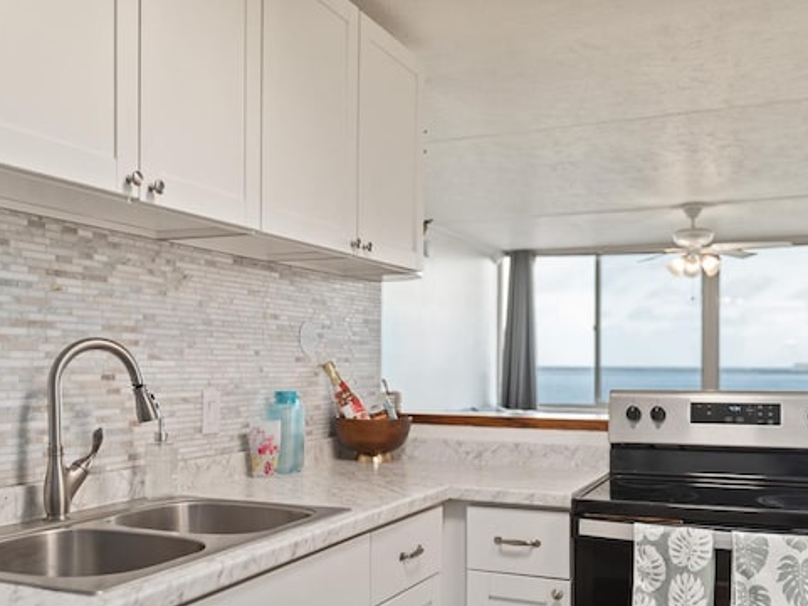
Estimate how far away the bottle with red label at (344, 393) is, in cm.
281.6
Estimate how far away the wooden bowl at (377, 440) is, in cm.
272.9
